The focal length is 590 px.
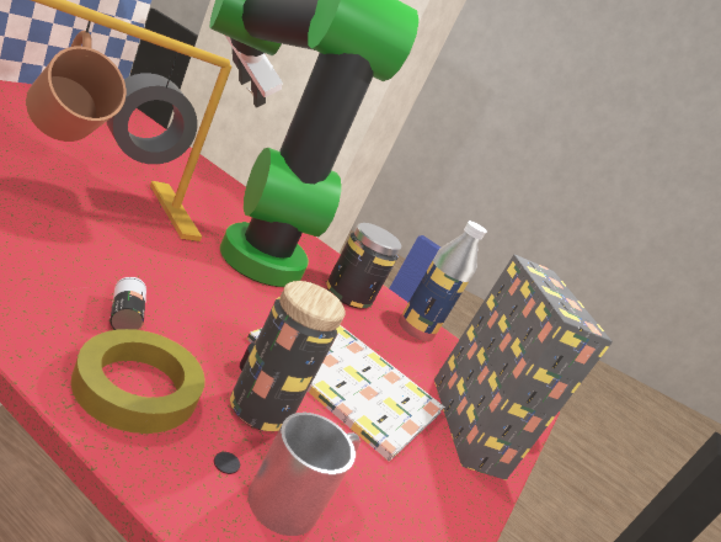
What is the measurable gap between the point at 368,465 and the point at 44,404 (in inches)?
12.21

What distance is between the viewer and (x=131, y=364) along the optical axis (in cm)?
57.8

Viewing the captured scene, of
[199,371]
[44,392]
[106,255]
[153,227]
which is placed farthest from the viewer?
[153,227]

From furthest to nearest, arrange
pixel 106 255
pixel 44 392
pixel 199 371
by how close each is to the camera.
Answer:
1. pixel 106 255
2. pixel 199 371
3. pixel 44 392

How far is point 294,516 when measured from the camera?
1.570ft

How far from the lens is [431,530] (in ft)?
1.870

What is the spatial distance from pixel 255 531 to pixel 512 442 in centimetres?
32.1

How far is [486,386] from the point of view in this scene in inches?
27.23

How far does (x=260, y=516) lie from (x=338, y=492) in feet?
0.311

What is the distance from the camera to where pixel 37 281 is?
62.0 cm

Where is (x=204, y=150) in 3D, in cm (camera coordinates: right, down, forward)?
(-63.6, -49.1, 240.3)

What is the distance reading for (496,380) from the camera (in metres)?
0.677

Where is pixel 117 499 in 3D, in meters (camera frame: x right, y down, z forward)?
(-0.186, 0.175, 0.449)

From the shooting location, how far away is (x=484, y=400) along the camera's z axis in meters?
0.685

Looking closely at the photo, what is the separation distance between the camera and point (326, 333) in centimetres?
54.0

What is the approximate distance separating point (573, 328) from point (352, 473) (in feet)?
0.880

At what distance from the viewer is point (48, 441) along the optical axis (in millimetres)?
481

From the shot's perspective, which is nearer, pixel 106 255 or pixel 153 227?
pixel 106 255

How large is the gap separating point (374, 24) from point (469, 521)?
0.576 metres

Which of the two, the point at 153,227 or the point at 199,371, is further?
the point at 153,227

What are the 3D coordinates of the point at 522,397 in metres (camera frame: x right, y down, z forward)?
(0.175, 0.136, 0.640)

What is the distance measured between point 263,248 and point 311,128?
183 millimetres
